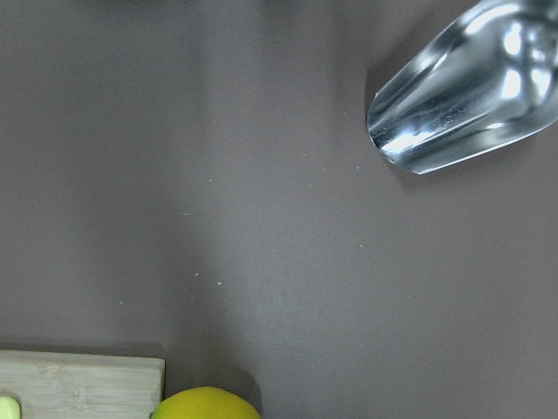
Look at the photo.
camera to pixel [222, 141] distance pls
32.5 cm
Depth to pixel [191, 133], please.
32.2 cm
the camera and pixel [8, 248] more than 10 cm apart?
yes
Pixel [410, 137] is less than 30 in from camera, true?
yes
